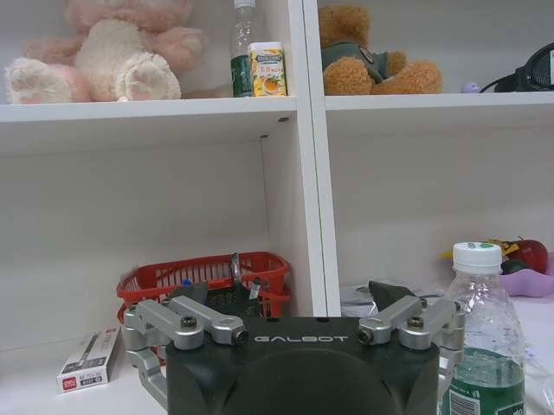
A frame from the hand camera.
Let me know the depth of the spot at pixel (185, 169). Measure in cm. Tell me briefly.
Maybe 61.8 cm.
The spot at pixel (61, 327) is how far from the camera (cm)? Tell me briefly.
Looks like 58.4 cm.
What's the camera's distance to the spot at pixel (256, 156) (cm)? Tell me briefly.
Depth: 64.6 cm.
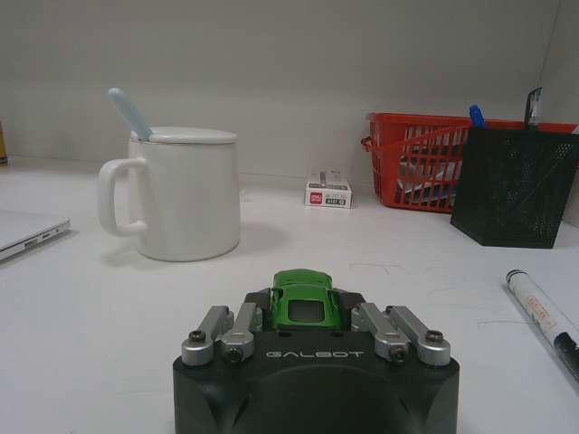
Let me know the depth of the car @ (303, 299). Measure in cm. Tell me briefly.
Maybe 18.7 cm.
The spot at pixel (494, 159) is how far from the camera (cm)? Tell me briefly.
Looks like 32.5 cm.
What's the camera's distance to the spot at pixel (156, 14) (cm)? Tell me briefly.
Depth: 58.3 cm.
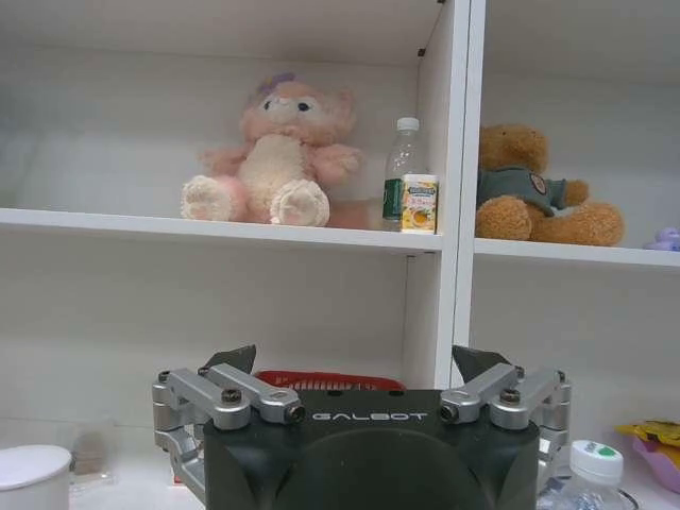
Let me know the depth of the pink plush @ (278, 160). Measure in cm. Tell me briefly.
Maybe 59.9 cm.
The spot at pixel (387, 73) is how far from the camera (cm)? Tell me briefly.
Looks like 73.7 cm.
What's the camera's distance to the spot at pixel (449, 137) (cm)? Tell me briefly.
Depth: 49.7 cm.
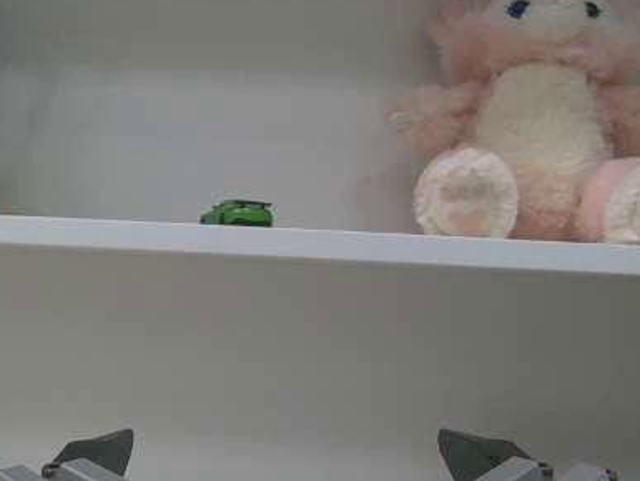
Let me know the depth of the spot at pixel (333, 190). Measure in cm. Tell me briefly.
Maybe 65.4 cm.
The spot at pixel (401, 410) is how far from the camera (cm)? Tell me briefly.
Looks like 65.0 cm.
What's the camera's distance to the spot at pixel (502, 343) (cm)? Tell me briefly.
Depth: 65.9 cm.
